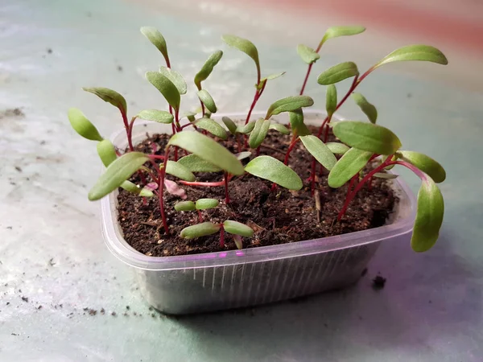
**Give the 3D distance separating the plastic container near column 251, row 264 and the container rim near column 248, row 252. Give it in millimetres. Return JSON.**
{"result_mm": 8}

**Give an estimate of the overall length of the green leaf near column 208, row 150. Give it in millimetres. Return JSON.**
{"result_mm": 24}

**Figure out the length of the container rim. Give it in millimetres. Return JSON.**
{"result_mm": 125}

**Estimate the distance from the camera to the container rim. Give it in millimetres. Return JSON.**
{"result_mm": 245}

**Give the depth of the plastic container relative to the camera. Give it in millimetres. Return JSON.**
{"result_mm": 251}

